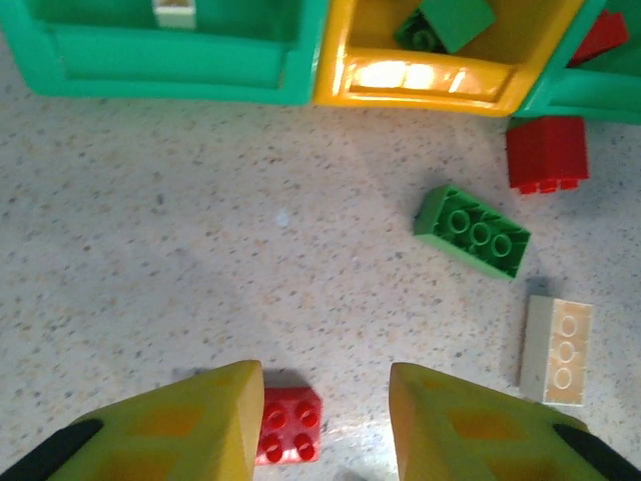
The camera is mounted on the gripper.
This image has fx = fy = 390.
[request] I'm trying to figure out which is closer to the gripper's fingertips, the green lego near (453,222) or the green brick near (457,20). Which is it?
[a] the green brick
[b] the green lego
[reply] [b] the green lego
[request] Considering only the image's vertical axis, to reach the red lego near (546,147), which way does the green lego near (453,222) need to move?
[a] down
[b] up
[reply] [b] up
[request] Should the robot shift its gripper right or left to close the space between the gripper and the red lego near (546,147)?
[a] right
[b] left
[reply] [a] right
